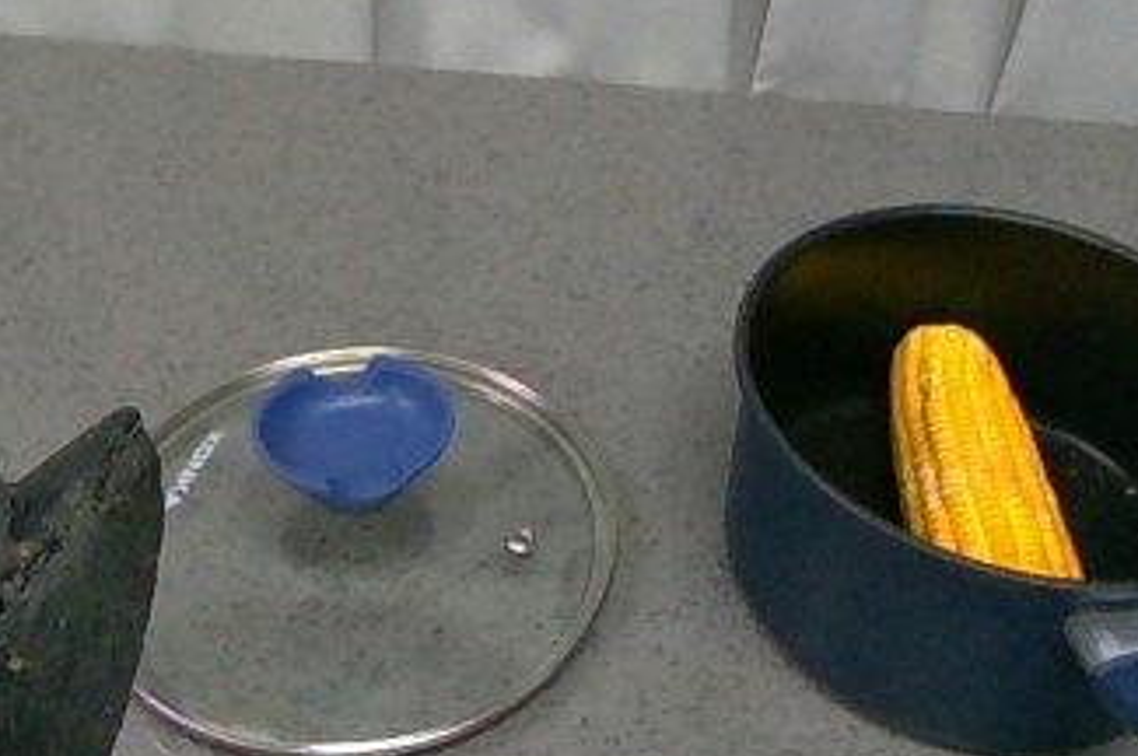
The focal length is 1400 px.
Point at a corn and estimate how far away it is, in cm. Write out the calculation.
Pixel: (968, 463)
Endpoints: (901, 489), (1032, 440)
Apparent size = √((1032 − 901)² + (489 − 440)²) = 140 px
Actual size ≈ 4.4 cm
Depth = focal length × actual size ÷ apparent size = 1400 × 4.4 ÷ 140 = 44.0 cm
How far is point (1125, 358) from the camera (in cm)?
48.5
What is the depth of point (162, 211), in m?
0.611
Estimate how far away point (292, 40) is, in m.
0.727
